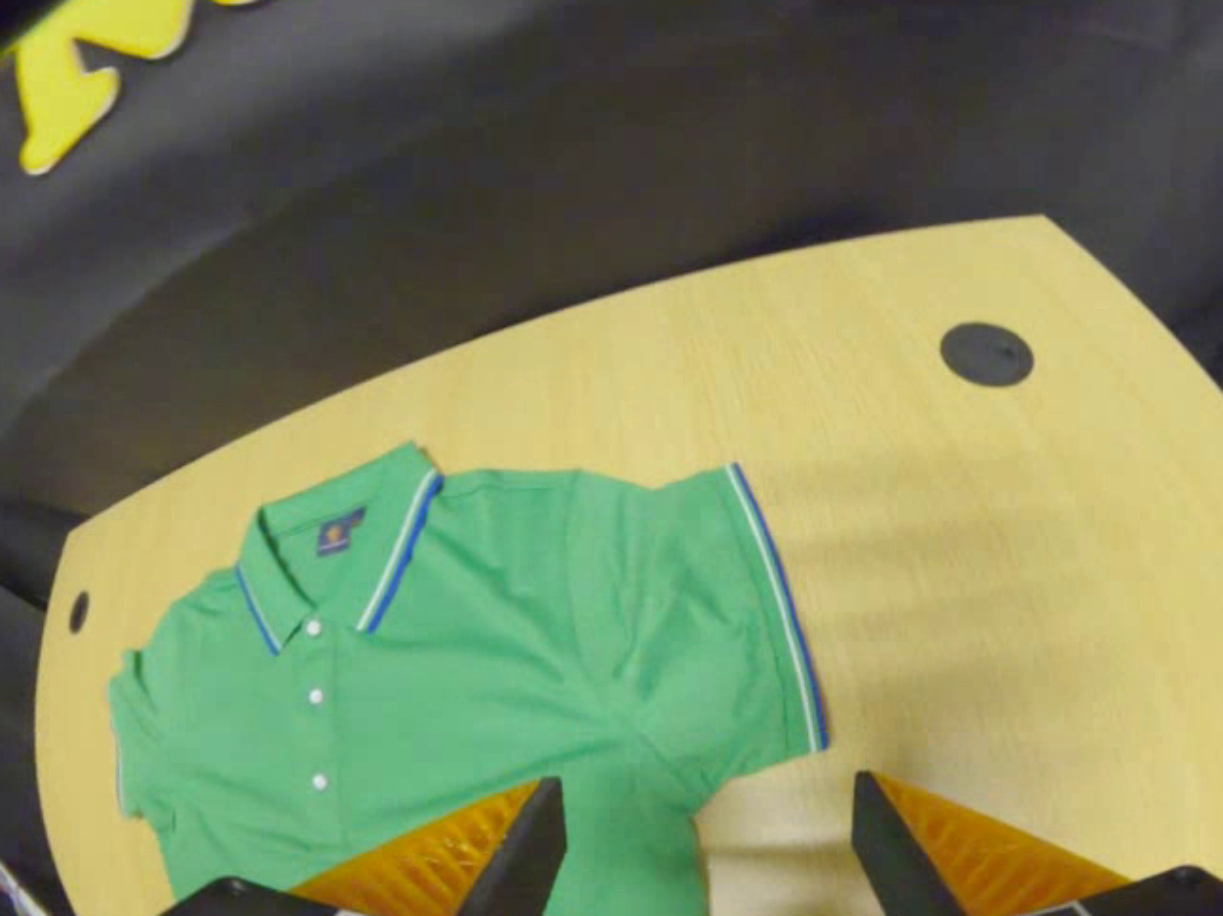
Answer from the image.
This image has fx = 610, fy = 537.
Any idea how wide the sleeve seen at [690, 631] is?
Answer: Maybe 9.8 centimetres.
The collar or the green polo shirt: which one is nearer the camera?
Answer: The nearer one is the green polo shirt.
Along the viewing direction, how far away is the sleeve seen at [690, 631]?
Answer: Roughly 26.1 centimetres.
